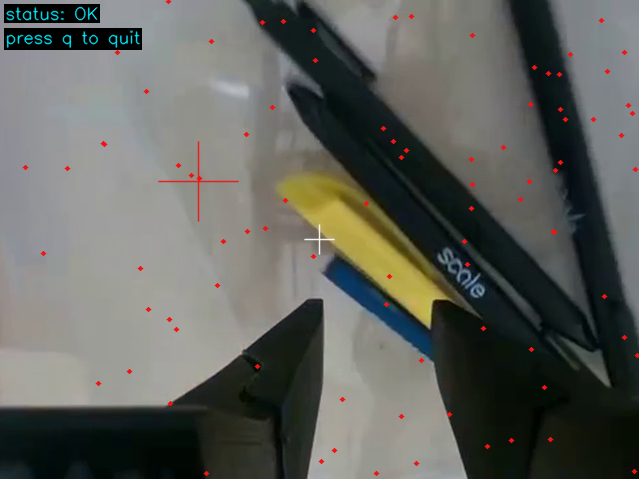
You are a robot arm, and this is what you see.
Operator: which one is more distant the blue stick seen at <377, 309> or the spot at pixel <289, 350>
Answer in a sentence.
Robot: Of the blue stick seen at <377, 309> and the spot at pixel <289, 350>, the one with the larger depth is the blue stick seen at <377, 309>.
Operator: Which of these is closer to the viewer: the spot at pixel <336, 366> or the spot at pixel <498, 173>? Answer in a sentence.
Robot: Between the spot at pixel <336, 366> and the spot at pixel <498, 173>, the lens is nearest to the spot at pixel <498, 173>.
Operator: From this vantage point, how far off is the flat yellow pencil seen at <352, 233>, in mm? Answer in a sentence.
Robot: The flat yellow pencil seen at <352, 233> has a depth from the camera of 124 mm.
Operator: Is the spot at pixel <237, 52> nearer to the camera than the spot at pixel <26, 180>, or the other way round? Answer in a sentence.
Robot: In the comparison between the spot at pixel <26, 180> and the spot at pixel <237, 52>, the closer to the camera is the spot at pixel <237, 52>.
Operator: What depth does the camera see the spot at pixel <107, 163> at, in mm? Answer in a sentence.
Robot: Relative to the camera, the spot at pixel <107, 163> sits at a depth of 144 mm.
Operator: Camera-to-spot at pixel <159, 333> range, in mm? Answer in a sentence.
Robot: The spot at pixel <159, 333> has a depth from the camera of 160 mm.
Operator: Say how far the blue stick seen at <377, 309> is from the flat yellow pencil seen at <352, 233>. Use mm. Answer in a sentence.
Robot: A string stretched from the blue stick seen at <377, 309> to the flat yellow pencil seen at <352, 233> would measure 27 mm.
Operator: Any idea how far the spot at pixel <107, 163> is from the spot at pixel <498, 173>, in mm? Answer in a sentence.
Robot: From the spot at pixel <107, 163> to the spot at pixel <498, 173> it is 123 mm.
